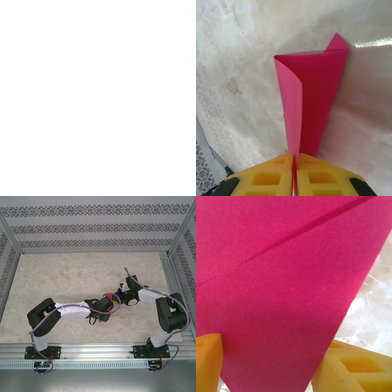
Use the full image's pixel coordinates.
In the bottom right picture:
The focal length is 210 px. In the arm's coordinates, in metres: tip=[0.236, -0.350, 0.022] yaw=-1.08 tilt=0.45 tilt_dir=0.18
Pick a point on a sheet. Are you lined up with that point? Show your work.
Sheet: pixel (272, 246)
Spot straight below the gripper: (265, 344)
Error right in the picture ≈ -0.001 m
Error up in the picture ≈ 0.043 m
Picture right, in the arm's axes = (cos(yaw), sin(yaw)) = (cos(-1.08), sin(-1.08)) = (0.471, -0.882)
Picture up, in the arm's axes = (-sin(yaw), cos(yaw)) = (0.882, 0.471)
Move = error right × picture right + error up × picture up = -0.001 × (0.471, -0.882) + 0.043 × (0.882, 0.471) = (0.037, 0.021) m
Target = tip + move = (0.236, -0.350) + (0.037, 0.021) = (0.273, -0.329) m
Distance to move = √(0.037² + 0.021²) = 0.043 m
Lined up (within 0.02 m)? 0.043 ≥ 0.02, so no
